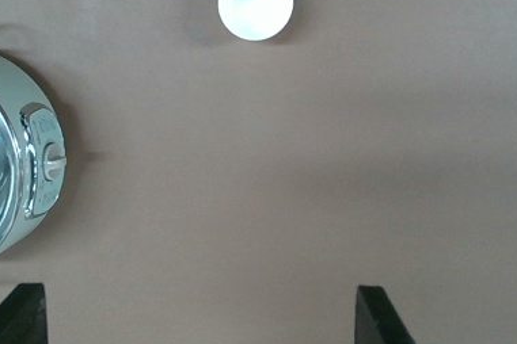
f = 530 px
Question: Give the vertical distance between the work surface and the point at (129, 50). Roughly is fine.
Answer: It's 0 mm up.

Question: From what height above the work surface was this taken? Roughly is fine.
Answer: It's 631 mm up.

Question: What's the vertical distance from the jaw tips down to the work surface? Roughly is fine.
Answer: The tips are 474 mm up.

